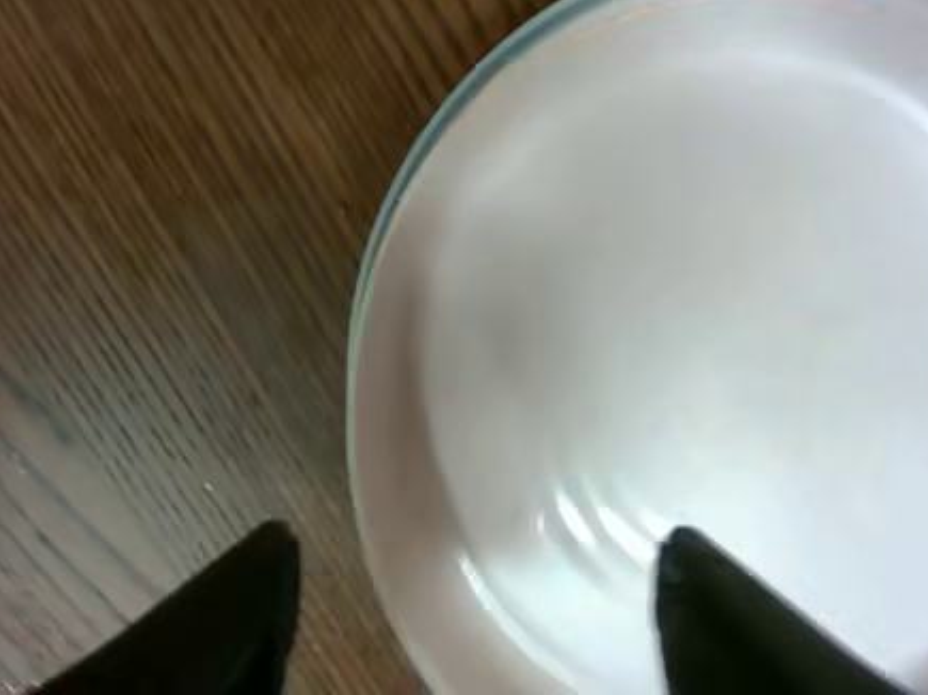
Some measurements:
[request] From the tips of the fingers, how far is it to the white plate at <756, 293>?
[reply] ~4.7 inches
